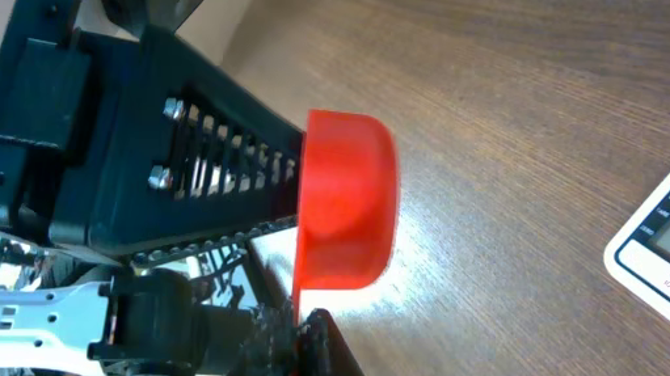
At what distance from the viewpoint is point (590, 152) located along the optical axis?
0.863 ft

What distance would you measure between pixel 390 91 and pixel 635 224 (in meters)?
0.24

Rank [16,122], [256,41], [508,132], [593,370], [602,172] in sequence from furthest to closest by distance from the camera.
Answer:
1. [256,41]
2. [508,132]
3. [602,172]
4. [593,370]
5. [16,122]

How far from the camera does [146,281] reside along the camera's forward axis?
336 millimetres

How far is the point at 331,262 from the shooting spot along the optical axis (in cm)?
10.5

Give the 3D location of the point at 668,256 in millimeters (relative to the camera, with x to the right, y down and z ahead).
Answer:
(154, 31, 209)

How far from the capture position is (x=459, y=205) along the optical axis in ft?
1.05

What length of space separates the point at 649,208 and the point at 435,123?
17.0cm

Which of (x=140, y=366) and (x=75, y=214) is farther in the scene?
(x=140, y=366)

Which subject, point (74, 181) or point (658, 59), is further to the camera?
point (658, 59)

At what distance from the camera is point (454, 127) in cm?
34.4

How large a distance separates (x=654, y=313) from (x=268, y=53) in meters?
0.57

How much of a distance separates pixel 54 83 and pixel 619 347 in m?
0.27

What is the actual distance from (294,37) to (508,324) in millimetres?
476

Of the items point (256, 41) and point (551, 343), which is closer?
point (551, 343)

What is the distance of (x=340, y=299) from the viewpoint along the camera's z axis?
38.6cm

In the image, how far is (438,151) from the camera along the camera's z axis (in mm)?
350

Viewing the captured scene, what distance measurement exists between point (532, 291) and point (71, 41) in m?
0.27

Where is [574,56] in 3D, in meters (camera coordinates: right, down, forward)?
(0.156, -0.086, 0.286)

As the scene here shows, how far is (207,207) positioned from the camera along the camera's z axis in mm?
119

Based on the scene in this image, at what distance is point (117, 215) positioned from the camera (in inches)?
4.16

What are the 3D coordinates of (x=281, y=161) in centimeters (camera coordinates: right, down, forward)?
(-1.7, -0.8, 13.3)

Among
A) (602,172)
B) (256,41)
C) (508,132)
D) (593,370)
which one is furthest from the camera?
(256,41)
